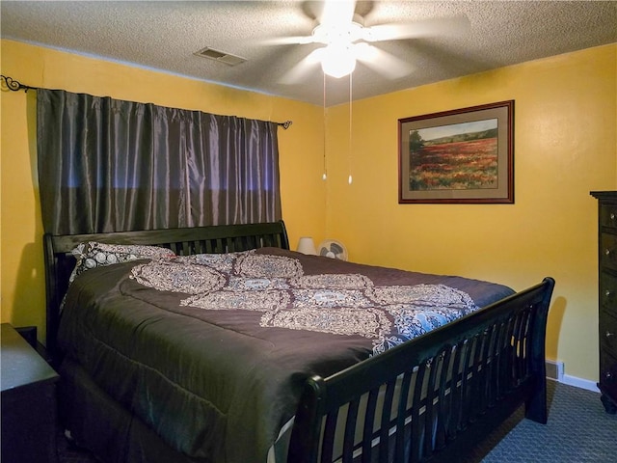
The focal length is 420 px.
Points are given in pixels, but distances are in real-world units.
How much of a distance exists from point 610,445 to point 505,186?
1794 millimetres

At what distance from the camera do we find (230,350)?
1469 mm

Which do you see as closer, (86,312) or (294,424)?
(294,424)

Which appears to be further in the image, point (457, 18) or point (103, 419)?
point (457, 18)

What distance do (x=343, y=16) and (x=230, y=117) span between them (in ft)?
5.55

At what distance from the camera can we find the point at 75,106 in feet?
9.04

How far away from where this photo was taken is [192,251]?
10.8 feet

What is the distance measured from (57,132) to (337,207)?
8.72 feet

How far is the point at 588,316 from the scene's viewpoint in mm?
2916

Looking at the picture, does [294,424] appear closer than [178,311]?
Yes

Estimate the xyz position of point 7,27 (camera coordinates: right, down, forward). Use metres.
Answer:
(-1.71, -1.16, 2.38)

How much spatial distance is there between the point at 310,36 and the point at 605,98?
1975 millimetres

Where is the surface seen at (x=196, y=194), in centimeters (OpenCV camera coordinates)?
(-90, -30, 338)

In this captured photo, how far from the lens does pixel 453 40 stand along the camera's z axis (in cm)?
265

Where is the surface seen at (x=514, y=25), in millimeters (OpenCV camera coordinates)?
(1184, -1184, 2422)

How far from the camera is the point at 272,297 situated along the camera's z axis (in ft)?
7.16

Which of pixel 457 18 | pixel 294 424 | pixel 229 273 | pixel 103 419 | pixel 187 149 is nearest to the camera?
pixel 294 424

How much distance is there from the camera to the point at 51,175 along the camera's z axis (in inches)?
105

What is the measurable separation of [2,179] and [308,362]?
2331 mm

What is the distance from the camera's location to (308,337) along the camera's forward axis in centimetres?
153

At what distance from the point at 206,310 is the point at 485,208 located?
8.01ft

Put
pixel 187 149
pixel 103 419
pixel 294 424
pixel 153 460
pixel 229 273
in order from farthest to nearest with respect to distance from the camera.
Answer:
pixel 187 149 > pixel 229 273 > pixel 103 419 > pixel 153 460 > pixel 294 424

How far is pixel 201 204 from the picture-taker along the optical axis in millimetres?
3402
